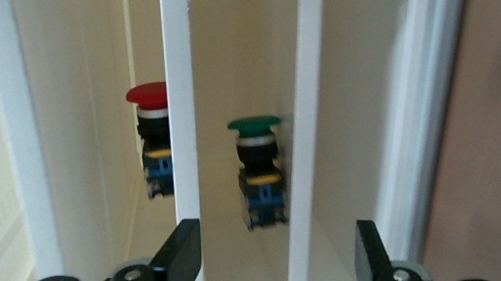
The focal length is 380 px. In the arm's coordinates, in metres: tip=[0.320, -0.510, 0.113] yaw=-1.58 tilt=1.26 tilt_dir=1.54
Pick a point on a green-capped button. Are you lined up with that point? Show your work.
Green-capped button: pixel (252, 126)
Where the gripper would land if it went straight down: (494, 214)
Gap right in the picture ~ -0.112 m
Gap up in the picture ~ 0.041 m
Picture right, in the arm's axes = (cos(yaw), sin(yaw)) = (cos(-1.58), sin(-1.58)) = (-0.009, -1.000)
Picture up, in the arm's axes = (-sin(yaw), cos(yaw)) = (1.000, -0.009)
Move = gap right * picture right + gap up * picture up = -0.112 * (-0.009, -1.000) + 0.041 * (1.000, -0.009) = (0.042, 0.112) m
New position = tip + move = (0.320, -0.510) + (0.042, 0.112) = (0.362, -0.398) m
Distance to move = sqrt(0.042**2 + 0.112**2) = 0.120 m
Lined up (within 0.02 m)? 0.120 >= 0.02, so no
